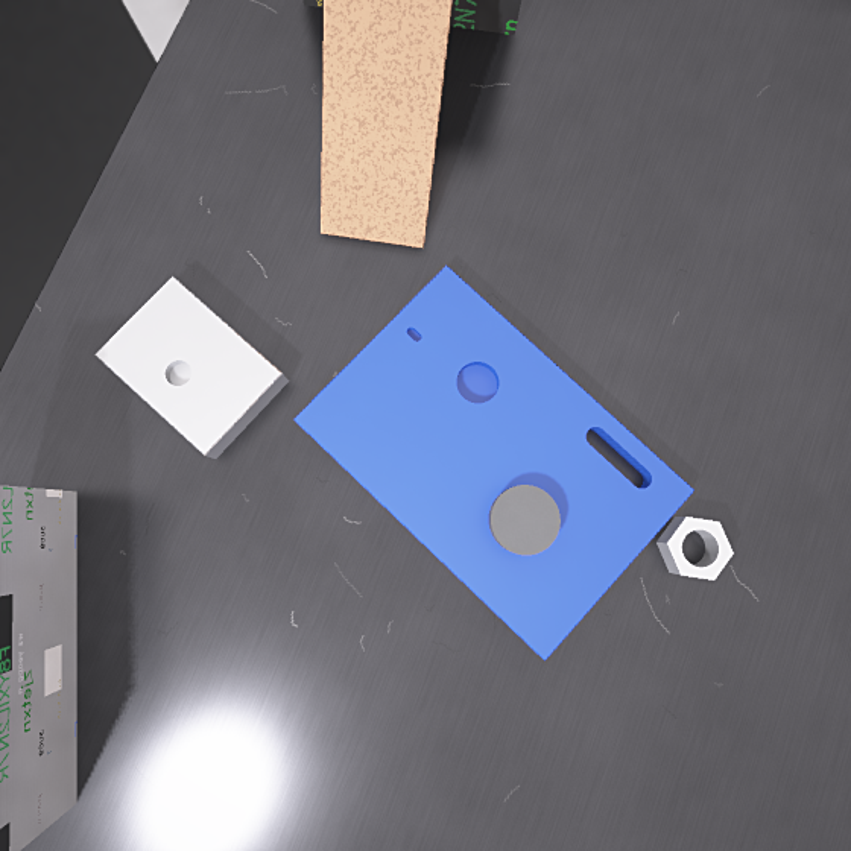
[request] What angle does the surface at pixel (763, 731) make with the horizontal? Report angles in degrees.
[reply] 0
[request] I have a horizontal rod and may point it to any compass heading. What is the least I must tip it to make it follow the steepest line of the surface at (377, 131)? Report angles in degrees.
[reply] 46
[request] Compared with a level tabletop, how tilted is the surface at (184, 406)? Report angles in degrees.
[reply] 0
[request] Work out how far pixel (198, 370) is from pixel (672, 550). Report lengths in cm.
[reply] 23
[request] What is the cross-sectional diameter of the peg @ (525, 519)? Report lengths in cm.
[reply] 3
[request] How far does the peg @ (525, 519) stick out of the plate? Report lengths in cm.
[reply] 1
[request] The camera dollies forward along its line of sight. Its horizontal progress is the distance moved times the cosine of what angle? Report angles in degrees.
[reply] 82
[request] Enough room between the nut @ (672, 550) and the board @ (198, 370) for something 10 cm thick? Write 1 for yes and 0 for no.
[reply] 1
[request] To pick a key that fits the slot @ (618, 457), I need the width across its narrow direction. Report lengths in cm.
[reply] 1
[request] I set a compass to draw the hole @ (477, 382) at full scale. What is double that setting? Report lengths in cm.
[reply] 2
